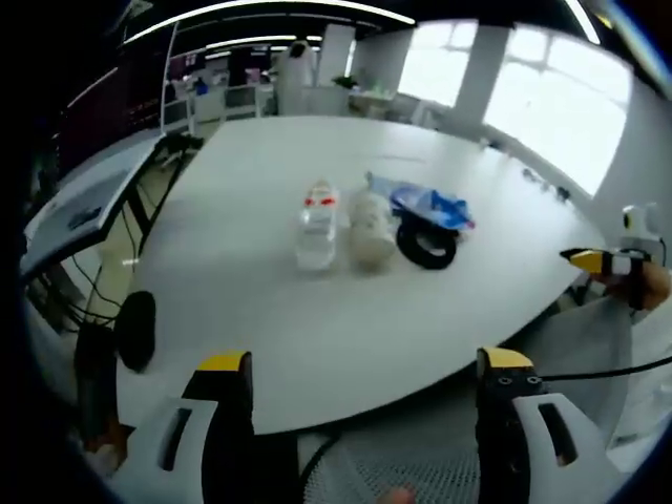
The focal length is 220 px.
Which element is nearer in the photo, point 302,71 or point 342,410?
point 342,410

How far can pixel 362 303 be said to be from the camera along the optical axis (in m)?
0.26

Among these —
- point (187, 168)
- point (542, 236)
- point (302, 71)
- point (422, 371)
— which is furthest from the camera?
point (302, 71)

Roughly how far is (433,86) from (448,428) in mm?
4188

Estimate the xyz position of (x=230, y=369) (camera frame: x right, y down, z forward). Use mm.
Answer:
(-59, 51, 81)

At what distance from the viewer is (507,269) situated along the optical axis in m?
0.35

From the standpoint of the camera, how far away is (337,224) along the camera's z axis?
352 millimetres

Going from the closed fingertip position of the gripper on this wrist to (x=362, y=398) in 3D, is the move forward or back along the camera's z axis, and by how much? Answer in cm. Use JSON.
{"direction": "forward", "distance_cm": 5.7}

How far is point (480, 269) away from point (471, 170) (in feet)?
1.91

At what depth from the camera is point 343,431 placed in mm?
161

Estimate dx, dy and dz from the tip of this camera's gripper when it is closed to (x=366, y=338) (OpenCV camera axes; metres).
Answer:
(0.012, 0.035, 0.103)

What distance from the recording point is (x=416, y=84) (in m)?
3.10

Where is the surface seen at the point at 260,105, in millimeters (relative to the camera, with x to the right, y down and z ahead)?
(-1133, -1776, 1963)

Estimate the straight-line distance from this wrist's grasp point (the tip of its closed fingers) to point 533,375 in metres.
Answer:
0.10

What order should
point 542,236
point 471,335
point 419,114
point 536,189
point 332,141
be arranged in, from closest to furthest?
point 471,335
point 542,236
point 332,141
point 536,189
point 419,114

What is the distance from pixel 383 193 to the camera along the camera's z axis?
42.7cm

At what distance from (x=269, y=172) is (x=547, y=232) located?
835 millimetres

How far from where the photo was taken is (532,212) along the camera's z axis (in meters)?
0.62

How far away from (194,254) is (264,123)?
78.7 centimetres

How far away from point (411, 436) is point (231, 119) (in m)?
2.88

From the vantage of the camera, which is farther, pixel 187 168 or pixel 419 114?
pixel 419 114

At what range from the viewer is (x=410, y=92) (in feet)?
10.83

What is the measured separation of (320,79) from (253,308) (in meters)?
5.64

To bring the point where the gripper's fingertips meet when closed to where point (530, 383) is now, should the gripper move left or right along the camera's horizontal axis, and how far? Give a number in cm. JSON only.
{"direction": "right", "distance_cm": 7.5}

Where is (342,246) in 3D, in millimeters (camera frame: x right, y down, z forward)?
(-22, -17, 319)

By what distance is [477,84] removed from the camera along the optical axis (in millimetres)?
2046
